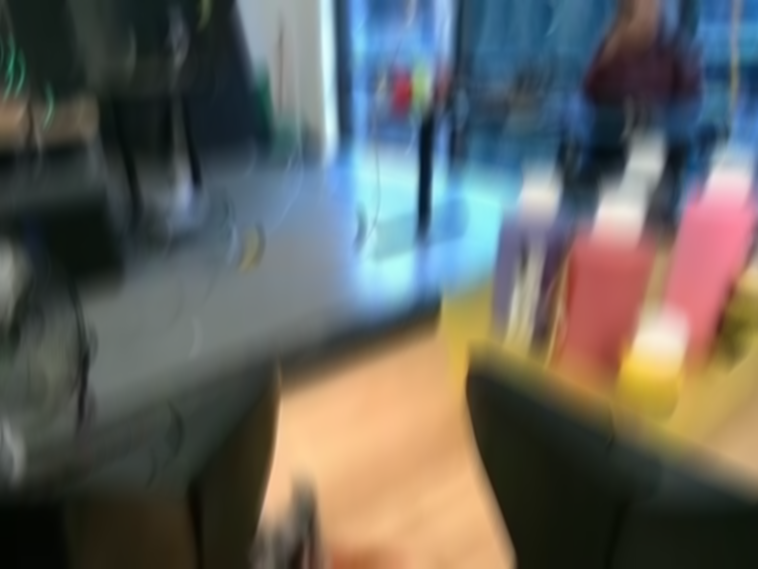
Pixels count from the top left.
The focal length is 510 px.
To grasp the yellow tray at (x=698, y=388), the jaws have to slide right.
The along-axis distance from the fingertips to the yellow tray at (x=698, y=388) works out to 17.9 centimeters.
